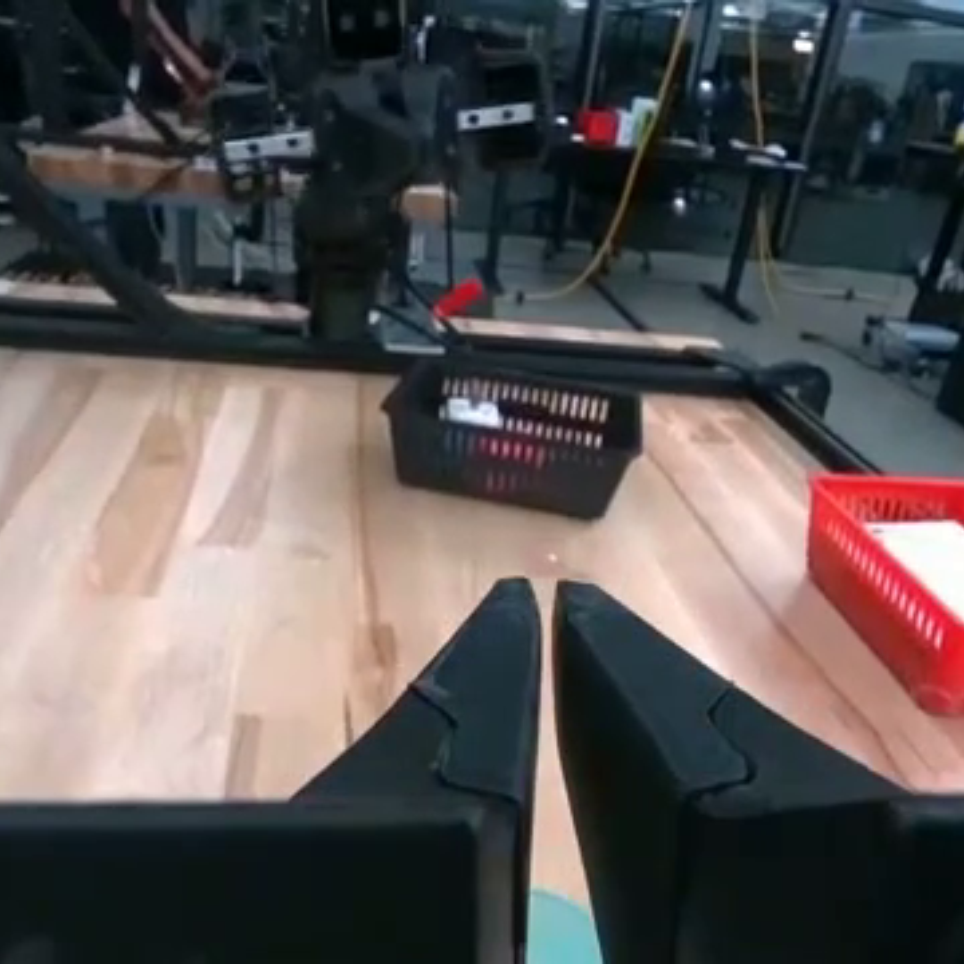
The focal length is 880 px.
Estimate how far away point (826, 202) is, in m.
4.675
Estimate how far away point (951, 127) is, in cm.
414.2
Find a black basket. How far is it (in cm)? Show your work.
Location: (544, 464)
Edge pixels: (387, 414), (629, 460)
Size in pixels = sqrt((629 - 387)^2 + (460 - 414)^2) = 246 px
Actual size ≈ 14.4 cm
Distance from the camera = focal length * actual size / size in pixels = 880 * 14.4 / 246 = 51.5 cm
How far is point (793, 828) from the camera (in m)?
0.049
